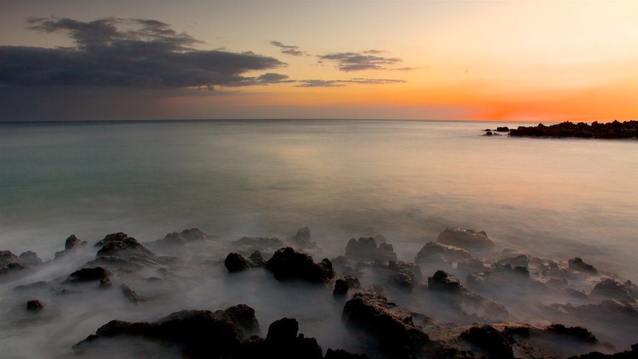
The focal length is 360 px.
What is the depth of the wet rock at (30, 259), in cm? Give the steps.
Opposite edges: (19, 259), (41, 259)
Real size ~ 35.3 cm
Apparent size = 41 - 19 = 22 px
Distance from the camera = focal length * real size / apparent size = 360 * 35.3 / 22 = 577.6 cm
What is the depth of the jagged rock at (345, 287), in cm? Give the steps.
Opposite edges: (332, 292), (360, 282)
Real size ~ 36.8 cm
Apparent size = sqrt((360 - 332)**2 + (292 - 282)**2) = 30 px
Distance from the camera = focal length * real size / apparent size = 360 * 36.8 / 30 = 441.6 cm
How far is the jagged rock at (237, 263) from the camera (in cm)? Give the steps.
Opposite edges: (223, 262), (250, 262)
Real size ~ 39.1 cm
Apparent size = 250 - 223 = 27 px
Distance from the camera = focal length * real size / apparent size = 360 * 39.1 / 27 = 521.3 cm
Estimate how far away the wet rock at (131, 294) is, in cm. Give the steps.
Opposite edges: (121, 284), (139, 302)
Real size ~ 31.9 cm
Apparent size = sqrt((139 - 121)**2 + (302 - 284)**2) = 25 px
Distance from the camera = focal length * real size / apparent size = 360 * 31.9 / 25 = 459.4 cm
